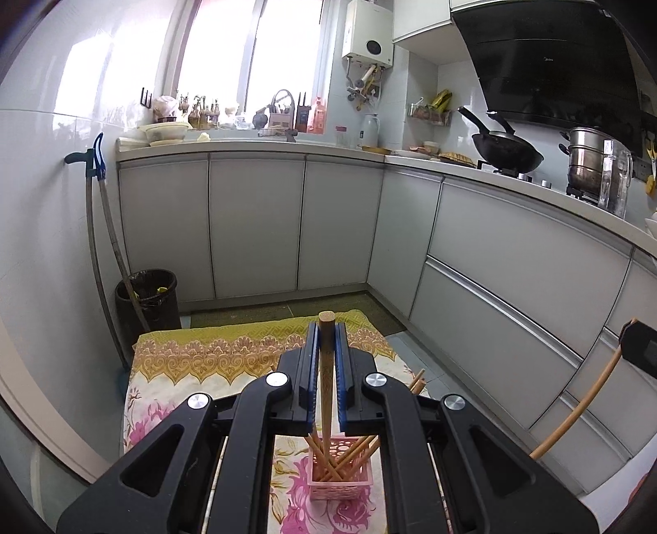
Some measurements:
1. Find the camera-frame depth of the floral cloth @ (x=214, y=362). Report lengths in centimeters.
46.6
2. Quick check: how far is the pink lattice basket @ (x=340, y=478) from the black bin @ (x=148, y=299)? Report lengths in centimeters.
75.1
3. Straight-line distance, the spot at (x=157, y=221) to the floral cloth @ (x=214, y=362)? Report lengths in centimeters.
69.6
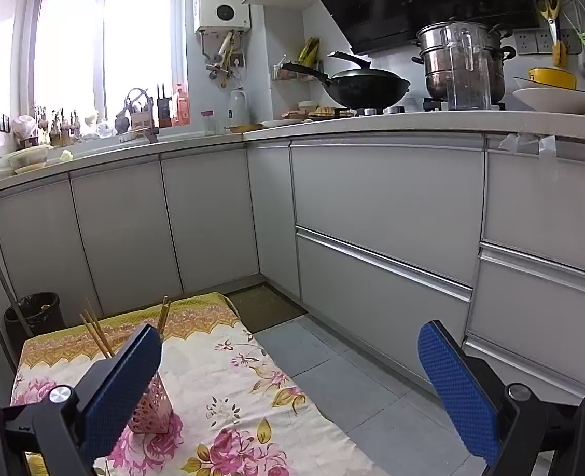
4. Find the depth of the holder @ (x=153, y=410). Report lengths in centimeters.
41.2
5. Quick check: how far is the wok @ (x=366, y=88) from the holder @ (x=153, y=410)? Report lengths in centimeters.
109.6
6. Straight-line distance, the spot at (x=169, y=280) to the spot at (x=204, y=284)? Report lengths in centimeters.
17.3
